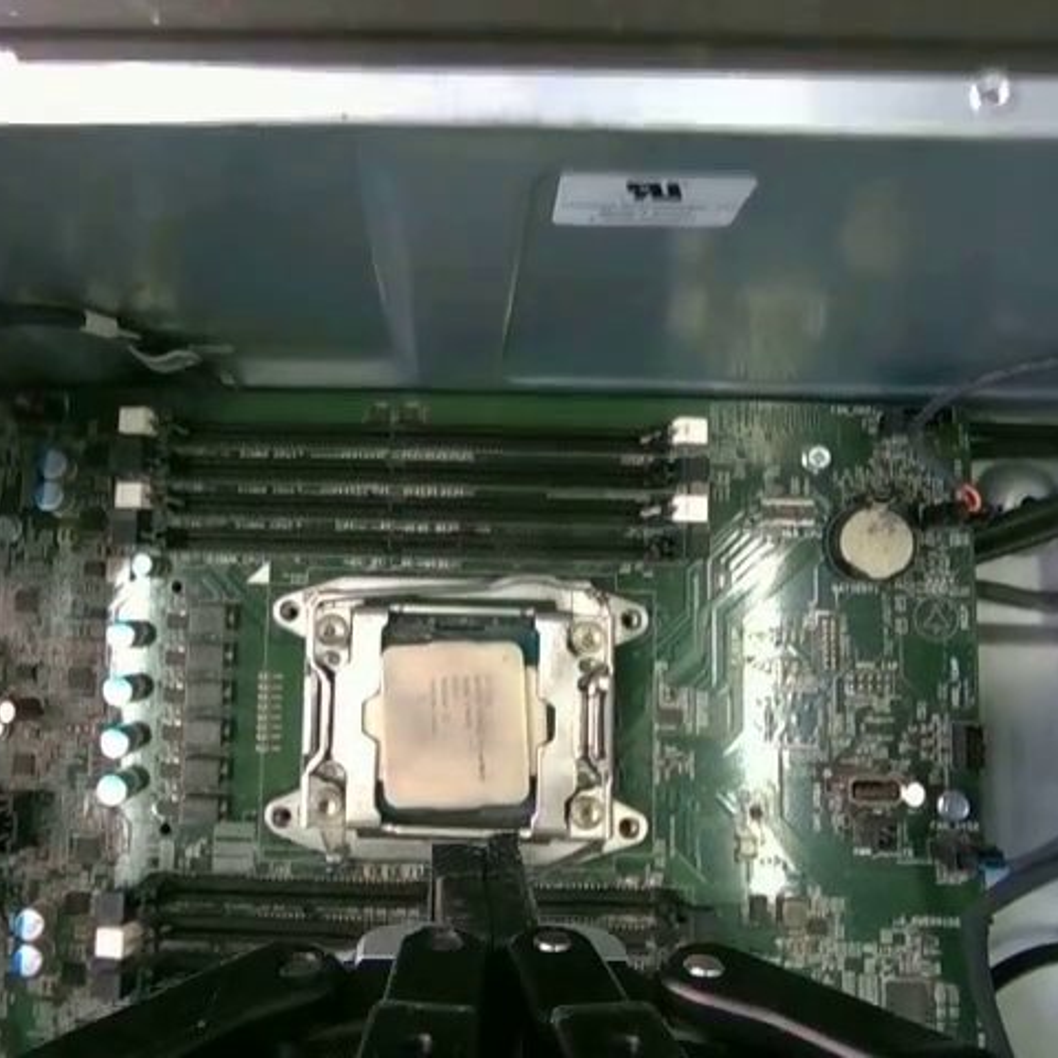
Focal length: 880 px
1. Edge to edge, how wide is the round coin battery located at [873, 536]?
~2.2cm
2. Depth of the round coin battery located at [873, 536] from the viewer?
~23.6cm
